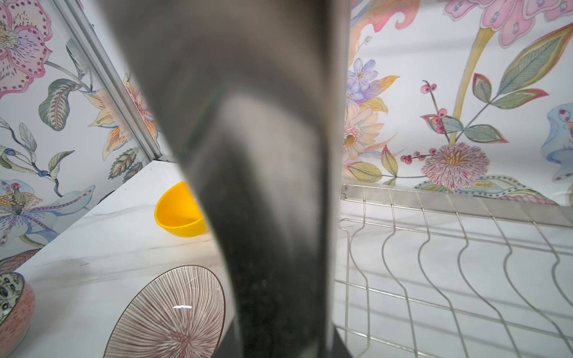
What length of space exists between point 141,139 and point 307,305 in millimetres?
649

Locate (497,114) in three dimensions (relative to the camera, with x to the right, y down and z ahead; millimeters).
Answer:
(318, -75, 291)

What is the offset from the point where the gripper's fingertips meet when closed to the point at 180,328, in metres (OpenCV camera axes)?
(-0.114, 0.123, 0.139)

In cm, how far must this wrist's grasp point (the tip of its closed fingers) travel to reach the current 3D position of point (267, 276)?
5.5

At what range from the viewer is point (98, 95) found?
1.576ft

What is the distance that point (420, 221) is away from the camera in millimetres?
266

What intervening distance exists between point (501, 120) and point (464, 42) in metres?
0.127

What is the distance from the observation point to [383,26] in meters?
0.278

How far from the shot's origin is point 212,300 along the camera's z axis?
0.765 ft

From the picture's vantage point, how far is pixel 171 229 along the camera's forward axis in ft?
0.960

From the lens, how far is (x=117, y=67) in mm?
471

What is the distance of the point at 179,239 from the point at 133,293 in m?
0.087

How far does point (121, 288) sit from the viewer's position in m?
0.295

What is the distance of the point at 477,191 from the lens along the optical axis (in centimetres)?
35.4

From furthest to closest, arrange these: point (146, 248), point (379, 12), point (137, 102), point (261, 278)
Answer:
point (137, 102) > point (146, 248) > point (379, 12) > point (261, 278)

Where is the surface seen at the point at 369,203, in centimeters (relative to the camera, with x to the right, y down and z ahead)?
(13.7, 4.7, 30.2)

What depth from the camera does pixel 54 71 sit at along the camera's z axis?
40.7 cm

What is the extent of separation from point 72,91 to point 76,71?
4.2cm

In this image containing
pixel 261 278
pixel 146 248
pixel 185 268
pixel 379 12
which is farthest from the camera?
pixel 146 248

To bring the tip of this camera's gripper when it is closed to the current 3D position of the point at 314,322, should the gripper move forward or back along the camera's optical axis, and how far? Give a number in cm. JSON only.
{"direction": "back", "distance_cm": 3.0}

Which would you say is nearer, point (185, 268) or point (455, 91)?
point (185, 268)

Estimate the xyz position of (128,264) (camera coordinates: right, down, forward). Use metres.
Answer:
(-0.243, 0.144, 0.323)

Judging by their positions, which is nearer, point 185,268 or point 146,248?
point 185,268

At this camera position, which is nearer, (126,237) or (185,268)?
(185,268)

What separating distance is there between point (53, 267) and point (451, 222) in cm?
61.5

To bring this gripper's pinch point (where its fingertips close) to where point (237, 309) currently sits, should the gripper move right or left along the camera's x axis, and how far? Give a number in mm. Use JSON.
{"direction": "left", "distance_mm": 46}

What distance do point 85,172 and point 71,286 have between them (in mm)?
273
